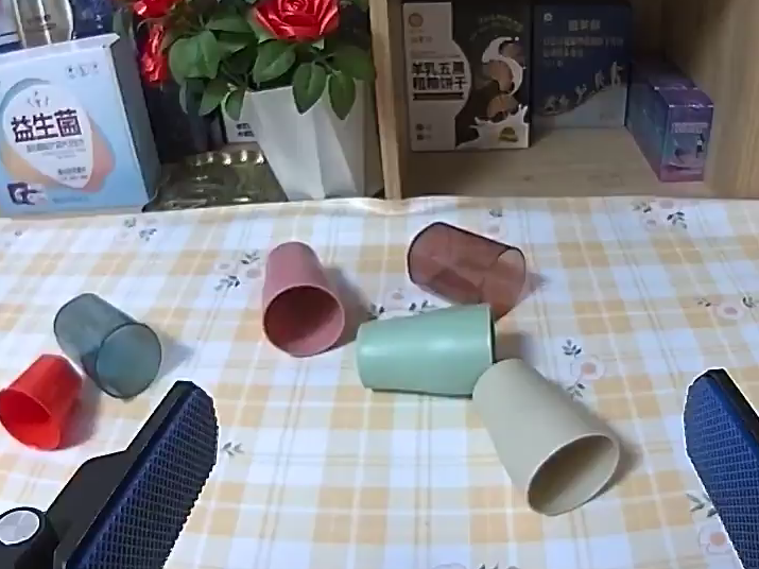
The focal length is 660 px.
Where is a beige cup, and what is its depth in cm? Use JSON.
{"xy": [552, 444], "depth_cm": 38.9}
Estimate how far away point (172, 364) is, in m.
0.55
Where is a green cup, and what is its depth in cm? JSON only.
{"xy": [429, 354], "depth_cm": 48.7}
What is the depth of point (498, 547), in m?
0.40
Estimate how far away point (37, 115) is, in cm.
78.3
